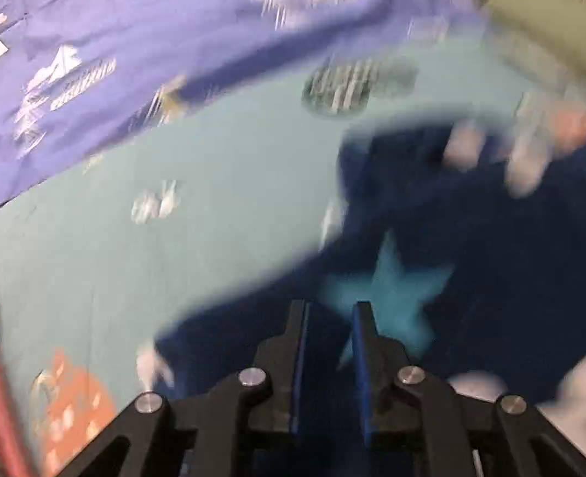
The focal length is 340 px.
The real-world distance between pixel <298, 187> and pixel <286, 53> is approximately 442 millimetres.
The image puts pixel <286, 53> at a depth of 563 millimetres.
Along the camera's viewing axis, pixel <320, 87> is 339 millimetres out.
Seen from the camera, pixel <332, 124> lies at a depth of 288 millimetres.
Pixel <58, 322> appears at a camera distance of 224 millimetres.
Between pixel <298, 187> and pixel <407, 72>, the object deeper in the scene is pixel <407, 72>.
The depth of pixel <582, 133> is 251 millimetres.
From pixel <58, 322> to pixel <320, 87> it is 340 millimetres.
